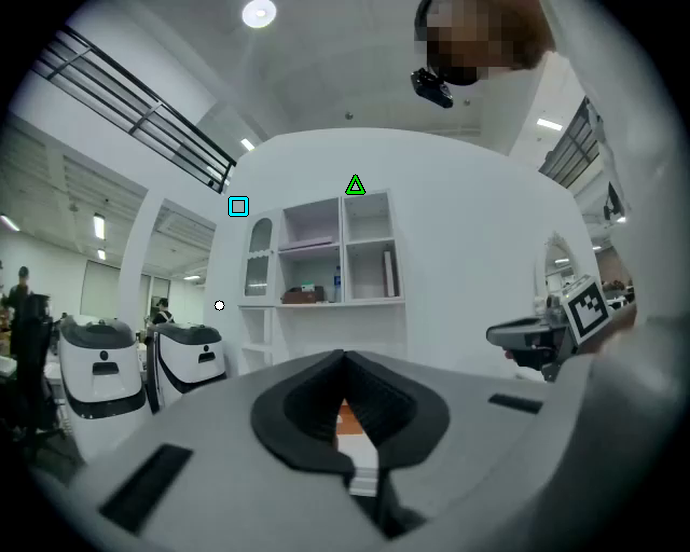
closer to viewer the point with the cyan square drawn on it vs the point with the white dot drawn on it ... The point with the white dot drawn on it.
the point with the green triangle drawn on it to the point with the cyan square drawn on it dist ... 1.55 m.
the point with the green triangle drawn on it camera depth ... 1.31 m.
